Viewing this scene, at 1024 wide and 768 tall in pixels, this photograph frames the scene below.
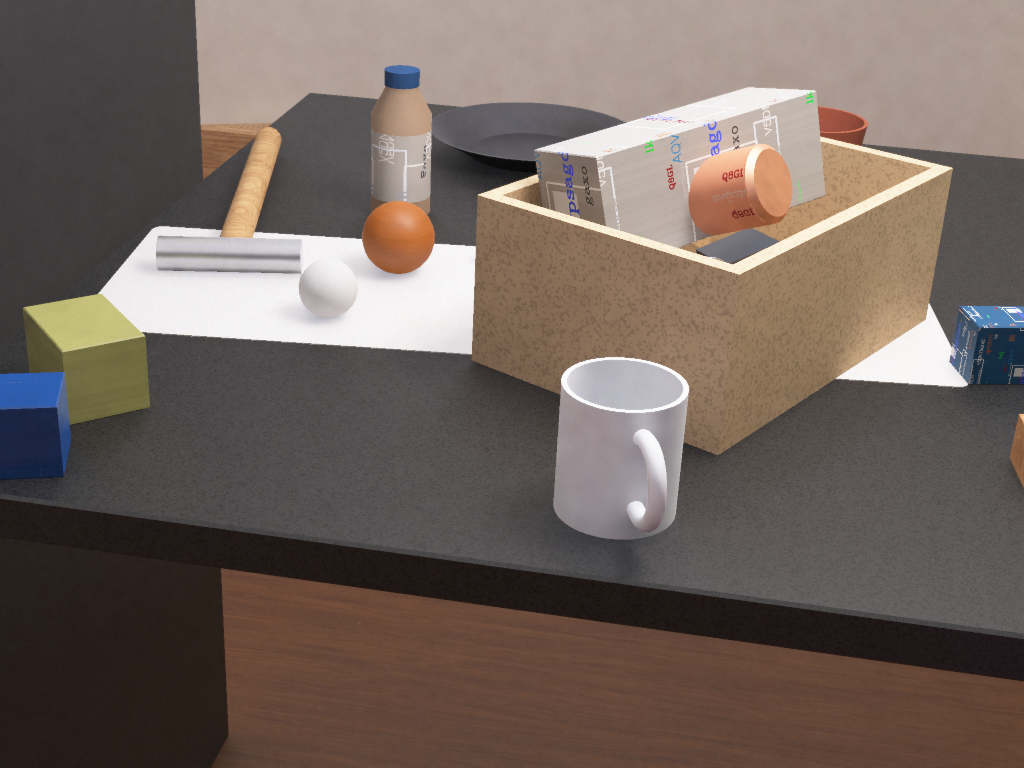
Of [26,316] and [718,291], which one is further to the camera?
[26,316]

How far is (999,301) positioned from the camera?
3.884ft

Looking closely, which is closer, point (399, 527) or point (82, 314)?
point (399, 527)

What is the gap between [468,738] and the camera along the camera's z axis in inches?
82.88

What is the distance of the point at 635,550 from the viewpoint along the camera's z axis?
823mm

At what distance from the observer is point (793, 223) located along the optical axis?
1174 millimetres

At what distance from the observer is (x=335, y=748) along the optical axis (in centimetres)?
207.3

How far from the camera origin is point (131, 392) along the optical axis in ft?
3.081

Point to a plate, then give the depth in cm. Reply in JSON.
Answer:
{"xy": [515, 130], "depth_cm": 154.0}

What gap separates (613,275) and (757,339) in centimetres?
9.7

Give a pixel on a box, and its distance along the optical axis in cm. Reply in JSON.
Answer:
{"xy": [89, 355], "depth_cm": 91.3}

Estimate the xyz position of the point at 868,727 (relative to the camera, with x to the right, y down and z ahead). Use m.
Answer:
(0.517, 0.498, 2.168)

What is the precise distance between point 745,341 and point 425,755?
4.285 ft

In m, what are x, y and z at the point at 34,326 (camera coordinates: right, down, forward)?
(-0.301, -0.036, 0.945)

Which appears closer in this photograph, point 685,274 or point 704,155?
point 685,274

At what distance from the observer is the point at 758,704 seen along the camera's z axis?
2205 millimetres

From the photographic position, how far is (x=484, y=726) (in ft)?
6.990

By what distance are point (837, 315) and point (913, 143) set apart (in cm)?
300.8

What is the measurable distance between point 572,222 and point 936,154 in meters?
0.740
